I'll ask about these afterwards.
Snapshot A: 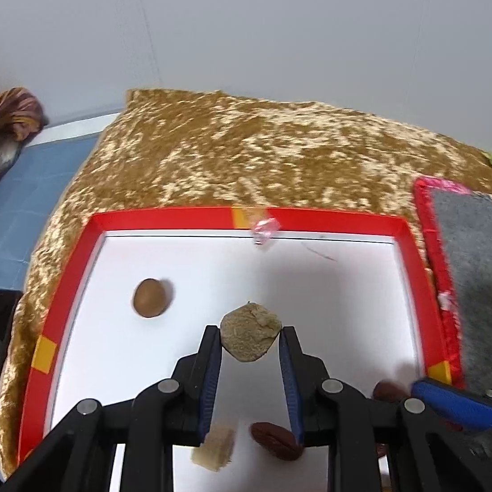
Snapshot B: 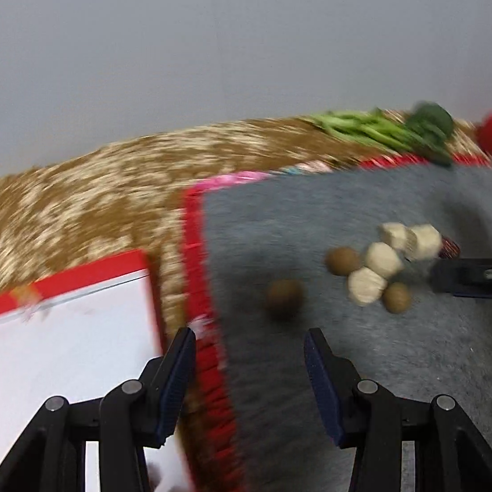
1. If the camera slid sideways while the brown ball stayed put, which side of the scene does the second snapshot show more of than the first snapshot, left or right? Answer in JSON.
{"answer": "left"}
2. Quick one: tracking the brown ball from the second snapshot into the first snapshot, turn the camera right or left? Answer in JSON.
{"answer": "left"}
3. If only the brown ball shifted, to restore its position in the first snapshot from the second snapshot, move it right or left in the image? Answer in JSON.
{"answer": "left"}
